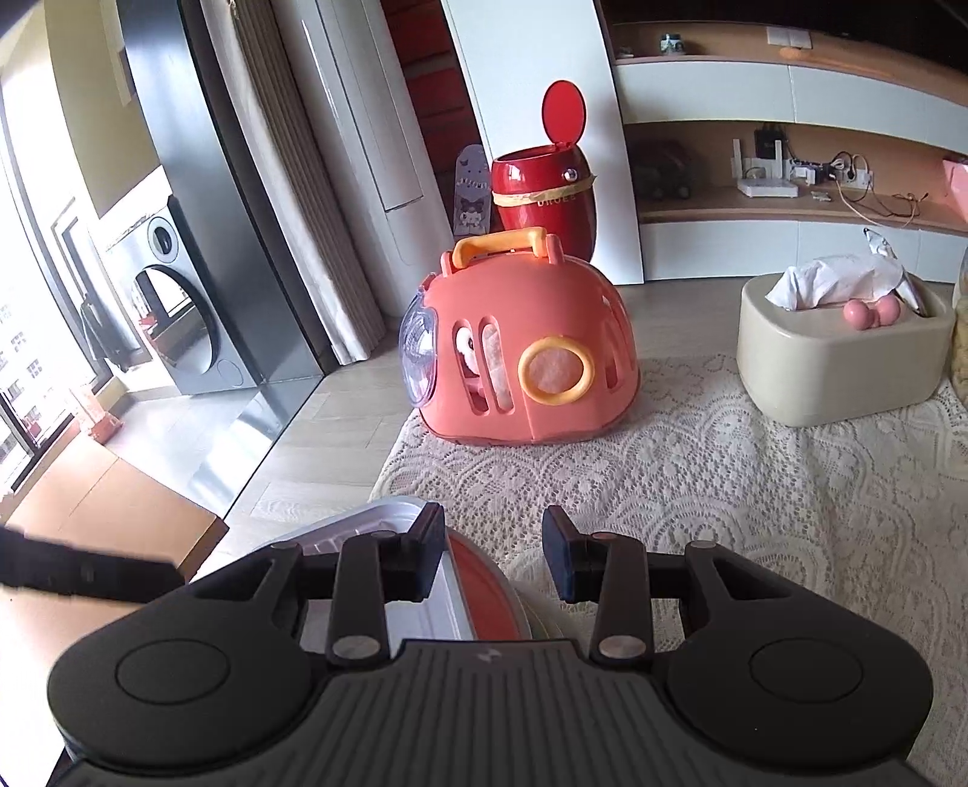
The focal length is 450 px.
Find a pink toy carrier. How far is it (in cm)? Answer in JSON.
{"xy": [539, 299], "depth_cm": 33.9}
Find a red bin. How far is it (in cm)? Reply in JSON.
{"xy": [542, 187], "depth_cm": 98.1}
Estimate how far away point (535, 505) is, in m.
0.362
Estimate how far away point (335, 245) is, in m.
1.354
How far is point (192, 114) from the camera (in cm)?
91.8
